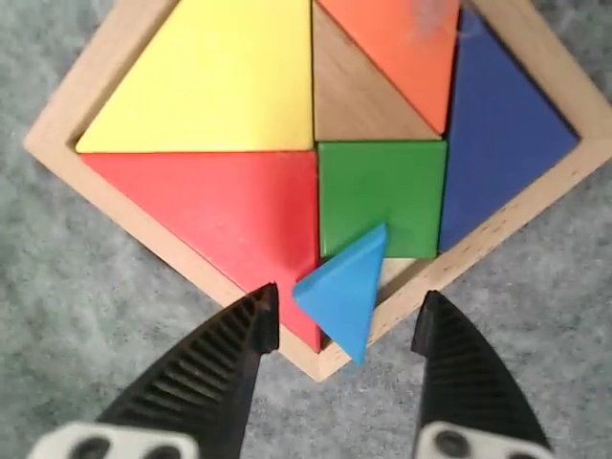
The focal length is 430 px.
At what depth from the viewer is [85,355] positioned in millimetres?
185

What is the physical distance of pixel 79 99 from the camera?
13.6cm

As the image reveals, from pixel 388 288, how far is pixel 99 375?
13.1 centimetres

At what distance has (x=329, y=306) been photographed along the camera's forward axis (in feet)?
0.467

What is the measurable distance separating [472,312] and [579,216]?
45mm

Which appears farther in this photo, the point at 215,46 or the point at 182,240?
the point at 182,240

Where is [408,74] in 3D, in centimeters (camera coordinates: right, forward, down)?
(3.0, 12.2, -4.2)

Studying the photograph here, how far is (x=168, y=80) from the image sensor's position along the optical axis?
0.427 ft

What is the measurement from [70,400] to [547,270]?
202 mm

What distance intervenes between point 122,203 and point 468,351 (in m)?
0.115

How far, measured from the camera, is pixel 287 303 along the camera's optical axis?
0.499 ft

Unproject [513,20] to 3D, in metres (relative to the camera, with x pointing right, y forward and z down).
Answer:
(0.056, 0.116, -0.054)

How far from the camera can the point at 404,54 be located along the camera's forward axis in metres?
0.120

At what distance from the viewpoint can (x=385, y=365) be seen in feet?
0.535

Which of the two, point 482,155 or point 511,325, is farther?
point 511,325

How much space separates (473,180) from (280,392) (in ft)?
0.365

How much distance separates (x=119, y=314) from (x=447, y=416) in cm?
13.7

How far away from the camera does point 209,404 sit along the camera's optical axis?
8.4 cm

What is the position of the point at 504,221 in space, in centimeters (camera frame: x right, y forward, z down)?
(6.2, 13.4, -0.1)

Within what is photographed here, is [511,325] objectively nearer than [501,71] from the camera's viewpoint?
No

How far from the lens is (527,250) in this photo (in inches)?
5.48
